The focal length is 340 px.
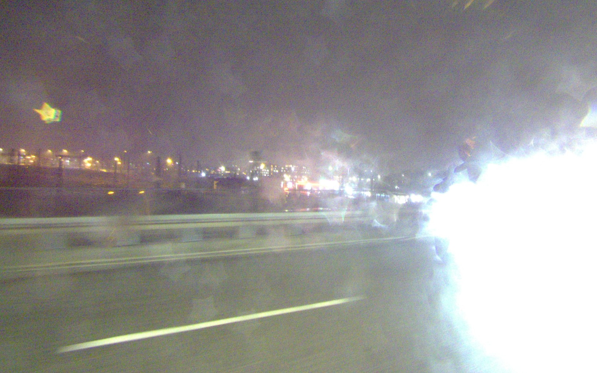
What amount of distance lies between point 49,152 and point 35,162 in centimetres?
144

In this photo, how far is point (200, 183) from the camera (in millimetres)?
10595

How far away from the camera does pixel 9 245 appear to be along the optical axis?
6.71 m

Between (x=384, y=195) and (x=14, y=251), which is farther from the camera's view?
(x=384, y=195)

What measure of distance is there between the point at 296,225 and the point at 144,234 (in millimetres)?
4096

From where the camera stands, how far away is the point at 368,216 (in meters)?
10.0

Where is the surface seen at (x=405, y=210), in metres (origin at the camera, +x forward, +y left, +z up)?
(10.73, -3.47, -0.73)

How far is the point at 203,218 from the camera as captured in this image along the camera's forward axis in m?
7.81

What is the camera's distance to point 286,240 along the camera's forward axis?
8.24 metres

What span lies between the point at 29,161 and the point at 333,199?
3481 centimetres

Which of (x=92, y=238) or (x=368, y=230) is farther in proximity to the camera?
(x=368, y=230)

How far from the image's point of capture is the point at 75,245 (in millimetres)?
6924

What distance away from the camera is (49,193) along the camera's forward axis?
9016 millimetres

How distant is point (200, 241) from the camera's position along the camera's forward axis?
25.5 feet

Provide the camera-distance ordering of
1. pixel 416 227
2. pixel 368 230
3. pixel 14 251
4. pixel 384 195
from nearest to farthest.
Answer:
pixel 14 251 → pixel 368 230 → pixel 416 227 → pixel 384 195

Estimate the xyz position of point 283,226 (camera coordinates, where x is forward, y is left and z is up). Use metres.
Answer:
(9.62, 0.41, -1.11)

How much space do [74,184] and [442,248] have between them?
962 cm

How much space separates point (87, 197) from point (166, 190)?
2042 millimetres

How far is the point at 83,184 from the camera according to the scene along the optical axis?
9.30 metres

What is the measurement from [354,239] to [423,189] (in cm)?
806

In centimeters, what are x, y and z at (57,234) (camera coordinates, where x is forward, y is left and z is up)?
(767, 537, -104)

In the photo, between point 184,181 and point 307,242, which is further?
point 184,181

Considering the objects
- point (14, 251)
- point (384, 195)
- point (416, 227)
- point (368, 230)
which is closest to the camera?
point (14, 251)
